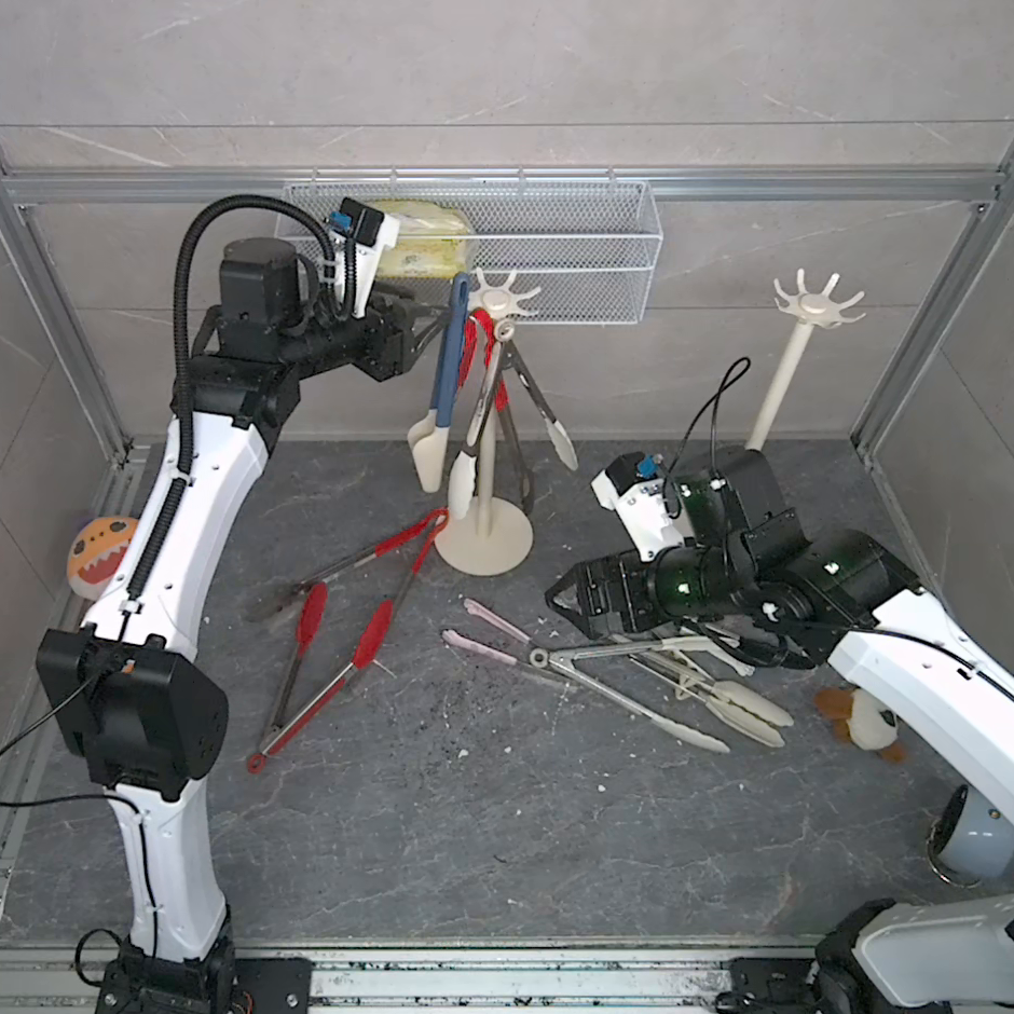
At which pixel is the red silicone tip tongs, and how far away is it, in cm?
(374, 634), 94.7 cm
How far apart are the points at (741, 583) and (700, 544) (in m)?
0.053
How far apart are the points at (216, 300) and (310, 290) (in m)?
0.487
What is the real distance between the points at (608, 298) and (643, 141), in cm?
18.0
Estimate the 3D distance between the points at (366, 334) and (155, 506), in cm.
25.3
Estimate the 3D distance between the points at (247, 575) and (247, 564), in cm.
2.5
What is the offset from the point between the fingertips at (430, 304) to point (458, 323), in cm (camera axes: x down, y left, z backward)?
1.3, -2.8, -2.1
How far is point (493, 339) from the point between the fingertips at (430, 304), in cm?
7.0
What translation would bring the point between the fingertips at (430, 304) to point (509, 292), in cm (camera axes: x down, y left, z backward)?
-2.1, -8.0, -3.5
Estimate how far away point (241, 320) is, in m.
0.615
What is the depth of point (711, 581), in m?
0.603
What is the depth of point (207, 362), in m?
0.607
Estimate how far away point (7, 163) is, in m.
0.928
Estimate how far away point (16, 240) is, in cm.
96.8
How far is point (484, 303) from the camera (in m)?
0.796
